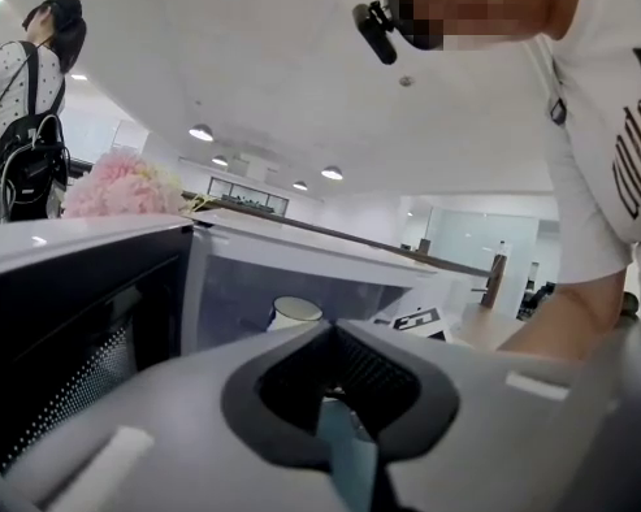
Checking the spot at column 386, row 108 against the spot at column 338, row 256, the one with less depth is the spot at column 338, row 256.
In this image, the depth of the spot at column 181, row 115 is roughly 3.59 m.
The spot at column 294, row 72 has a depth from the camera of 2.33 m.
